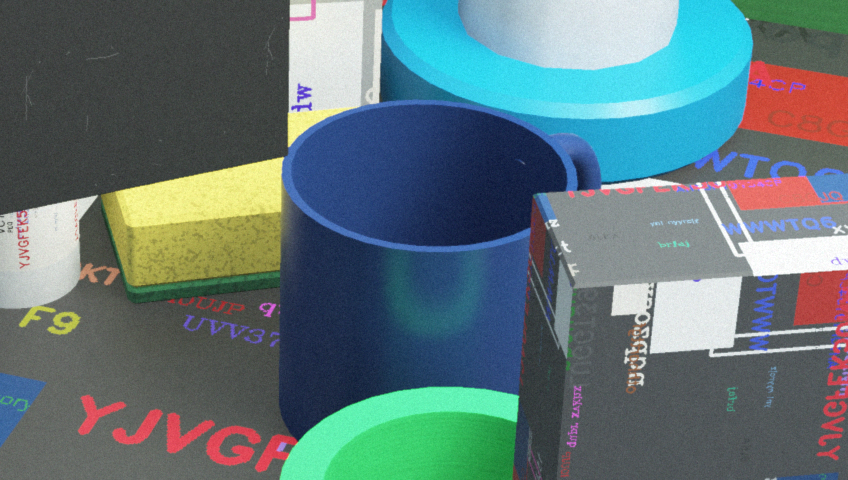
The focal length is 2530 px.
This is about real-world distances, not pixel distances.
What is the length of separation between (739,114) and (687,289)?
423 mm

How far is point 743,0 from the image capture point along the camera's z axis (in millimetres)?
1366

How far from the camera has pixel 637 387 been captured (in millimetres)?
572

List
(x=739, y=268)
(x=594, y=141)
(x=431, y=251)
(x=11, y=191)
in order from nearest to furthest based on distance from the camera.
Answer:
(x=739, y=268) < (x=11, y=191) < (x=431, y=251) < (x=594, y=141)

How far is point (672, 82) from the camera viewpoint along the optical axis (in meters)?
0.94

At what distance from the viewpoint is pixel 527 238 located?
0.75 meters

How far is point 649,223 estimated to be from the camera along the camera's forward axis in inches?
22.71

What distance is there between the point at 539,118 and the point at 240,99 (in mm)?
238

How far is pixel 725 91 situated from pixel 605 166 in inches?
2.21

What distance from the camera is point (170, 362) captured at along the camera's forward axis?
83.7 cm

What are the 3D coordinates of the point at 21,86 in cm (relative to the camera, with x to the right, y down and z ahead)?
(-10.7, -4.1, 67.3)

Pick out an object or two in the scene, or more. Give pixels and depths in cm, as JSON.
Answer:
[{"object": "mug", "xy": [404, 294], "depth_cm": 74.8}]

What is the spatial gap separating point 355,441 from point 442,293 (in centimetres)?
5.3

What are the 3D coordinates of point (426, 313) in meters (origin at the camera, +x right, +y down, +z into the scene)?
(0.001, 0.022, 0.751)

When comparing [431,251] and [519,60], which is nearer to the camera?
[431,251]

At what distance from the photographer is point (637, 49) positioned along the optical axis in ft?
3.12

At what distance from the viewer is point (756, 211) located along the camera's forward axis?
583 millimetres
